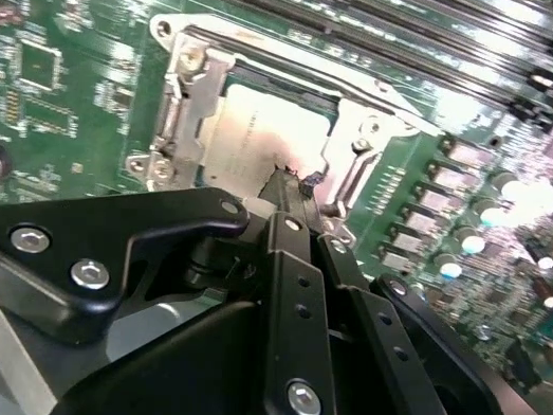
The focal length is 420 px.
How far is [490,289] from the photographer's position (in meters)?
0.190

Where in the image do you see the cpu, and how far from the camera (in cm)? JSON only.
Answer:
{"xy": [261, 129], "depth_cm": 15.5}

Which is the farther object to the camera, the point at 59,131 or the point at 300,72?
the point at 59,131

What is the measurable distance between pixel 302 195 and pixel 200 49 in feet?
0.203

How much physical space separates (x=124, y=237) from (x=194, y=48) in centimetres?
8.7

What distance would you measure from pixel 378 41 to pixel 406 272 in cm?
9.9

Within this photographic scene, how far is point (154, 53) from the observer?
0.498 ft

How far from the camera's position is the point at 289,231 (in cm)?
11.5

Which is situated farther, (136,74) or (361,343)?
(136,74)

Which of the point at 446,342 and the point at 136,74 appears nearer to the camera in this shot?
the point at 446,342

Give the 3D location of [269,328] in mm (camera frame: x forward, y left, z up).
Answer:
(74, 1, -22)

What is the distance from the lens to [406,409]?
0.070m

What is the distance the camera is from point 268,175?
0.163 m

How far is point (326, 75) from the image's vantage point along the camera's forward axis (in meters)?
0.149

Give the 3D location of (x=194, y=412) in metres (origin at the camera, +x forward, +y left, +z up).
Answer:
(0.060, 0.012, -0.030)

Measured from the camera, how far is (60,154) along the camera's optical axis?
175 millimetres

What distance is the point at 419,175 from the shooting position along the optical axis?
166mm

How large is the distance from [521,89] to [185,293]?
0.423ft
